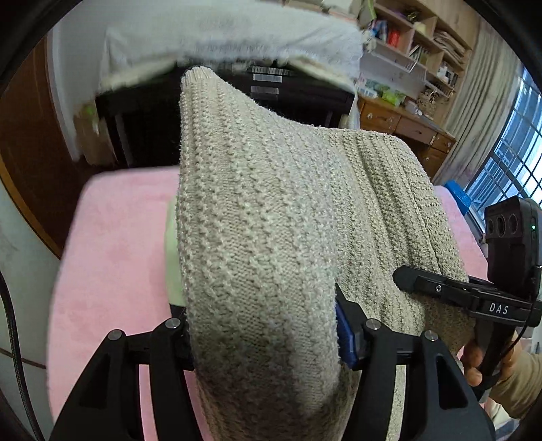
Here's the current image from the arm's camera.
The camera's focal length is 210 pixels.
Prompt: How far is the spot at pixel (265, 371) from me, looking through this camera?
[A] 1.2 inches
[B] 2.5 inches
[C] 0.3 inches
[D] 0.6 inches
Response: [B] 2.5 inches

Prompt: Looking at this photo, what's the depth of the spot at pixel (360, 77)?
[A] 104.9 inches
[B] 25.1 inches
[C] 12.3 inches
[D] 51.3 inches
Response: [D] 51.3 inches

Prompt: Could you tell me how far apart the spot at pixel (360, 77) and the spot at pixel (310, 114) really are?
[A] 18.4 inches
[B] 30.7 inches
Response: [B] 30.7 inches

Prompt: Please report the distance between the lens and the spot at pixel (161, 126).
[A] 66.0 inches
[B] 46.9 inches
Response: [B] 46.9 inches

Prompt: Say how much deeper the spot at pixel (131, 147) sits than the spot at pixel (150, 295).
[A] 5.5 inches
[B] 33.5 inches
[C] 18.3 inches
[D] 10.0 inches
Response: [B] 33.5 inches

